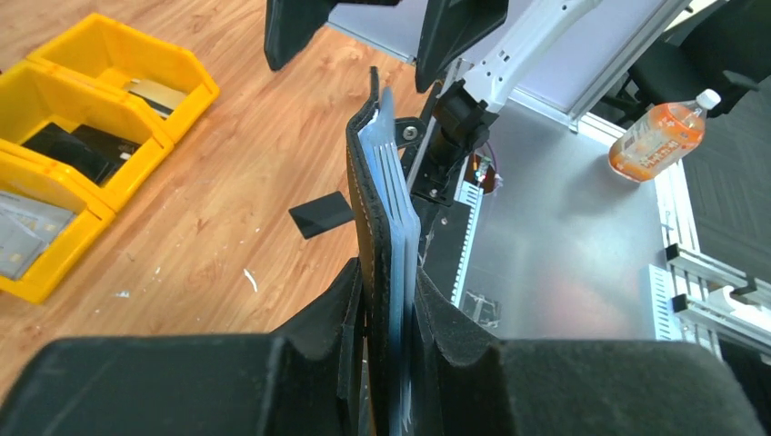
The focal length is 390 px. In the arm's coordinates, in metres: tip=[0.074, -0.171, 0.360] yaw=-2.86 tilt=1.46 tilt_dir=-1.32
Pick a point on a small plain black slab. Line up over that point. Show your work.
Small plain black slab: pixel (325, 213)
Spot straight below the gripper: (311, 404)
Error right in the image ≈ -0.012 m (measured in the arm's xy plane; from this camera angle, the point appears right of the landing spot)
Error up in the image ≈ 0.252 m
Image right, in the arm's axes = (cos(yaw), sin(yaw)) = (cos(-2.86), sin(-2.86)) = (-0.961, -0.278)
Image up, in the arm's axes = (-sin(yaw), cos(yaw)) = (0.278, -0.961)
Move = error right × image right + error up × image up = -0.012 × (-0.961, -0.278) + 0.252 × (0.278, -0.961) = (0.082, -0.239) m
Target = tip + move = (0.074, -0.171) + (0.082, -0.239) = (0.156, -0.410) m
Distance to move = √(0.082² + (-0.239)²) = 0.253 m
Lined up before the move (within 0.02 m)? 0.253 ≥ 0.02, so no
